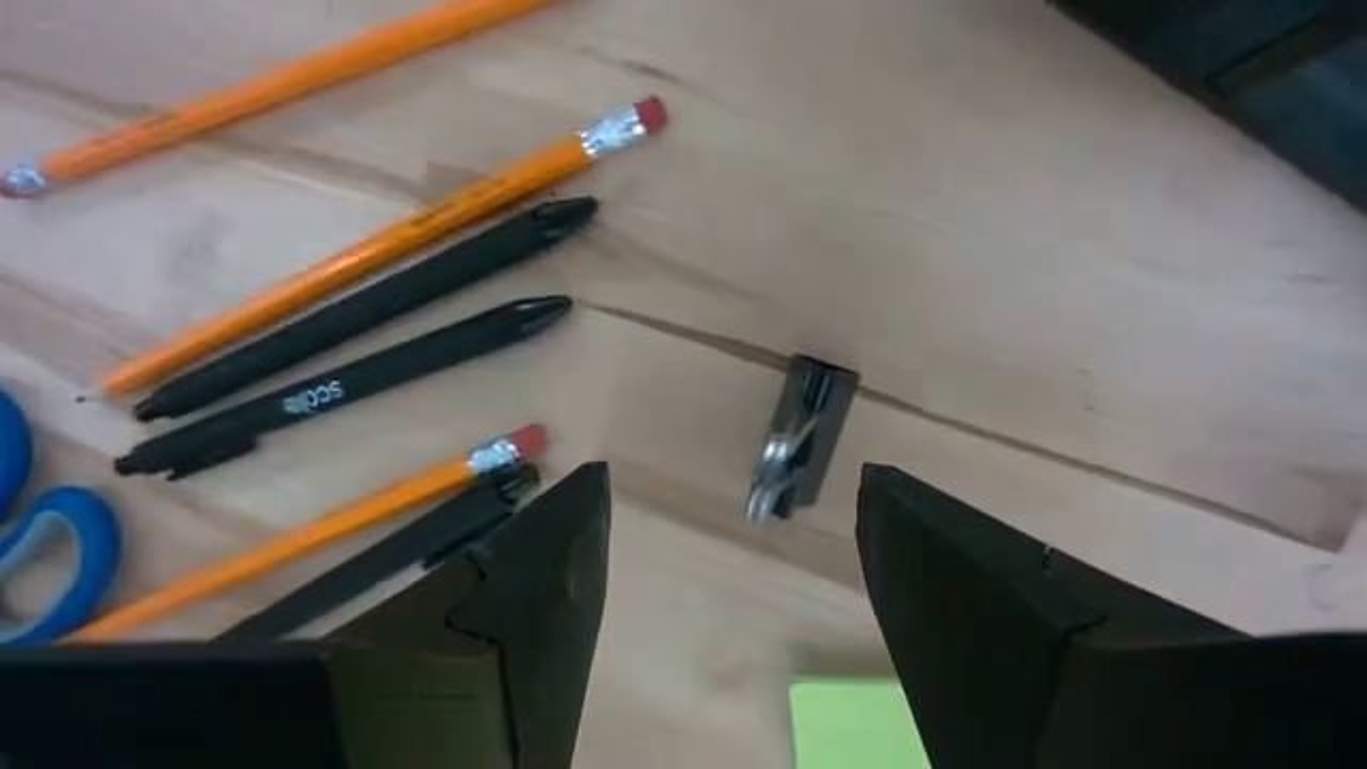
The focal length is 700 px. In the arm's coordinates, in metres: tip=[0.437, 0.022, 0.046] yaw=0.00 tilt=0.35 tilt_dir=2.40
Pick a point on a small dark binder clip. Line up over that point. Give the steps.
Small dark binder clip: pixel (795, 436)
Going straight down, the gripper lands at: (783, 439)
Gap right in the image: about 0.003 m
Gap up in the image: about 0.001 m
Image right, in the arm's axes = (cos(yaw), sin(yaw)) = (cos(0.00), sin(0.00)) = (1.000, 0.000)
Image up, in the arm's axes = (-sin(yaw), cos(yaw)) = (0.000, 1.000)
Move = gap right * image right + gap up * image up = 0.003 * (1.000, 0.000) + 0.001 * (0.000, 1.000) = (0.003, 0.001) m
Goal = tip + move = (0.437, 0.022) + (0.003, 0.001) = (0.440, 0.023) m
Distance to move = sqrt(0.003^2 + 0.001^2) = 0.003 m
Lined up already (within 0.02 m)? 0.003 < 0.02, so yes
